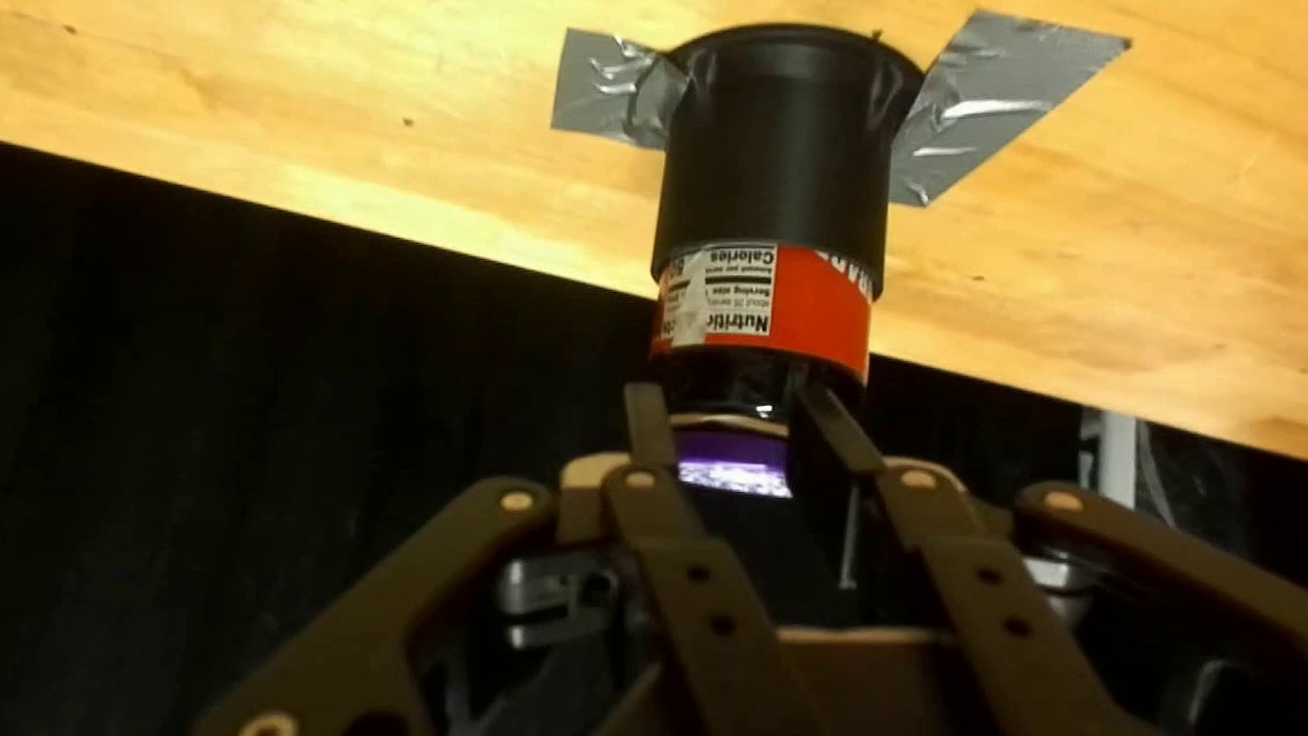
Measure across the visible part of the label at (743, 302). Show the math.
True size ≈ 6.7 cm
Opposite edges: (660, 291), (869, 321)
Apparent size = √((869 − 660)² + (321 − 291)²) = 211 px
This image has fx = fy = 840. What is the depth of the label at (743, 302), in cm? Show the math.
Depth = focal length × true size / apparent size = 840 × 6.7 / 211 = 26.7 cm
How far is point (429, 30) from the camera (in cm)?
29.6
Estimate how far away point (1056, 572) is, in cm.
11.5
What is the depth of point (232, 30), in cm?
31.5
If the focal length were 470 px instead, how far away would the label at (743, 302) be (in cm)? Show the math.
Depth = focal length × true size / apparent size = 470 × 6.7 / 211 = 14.9 cm
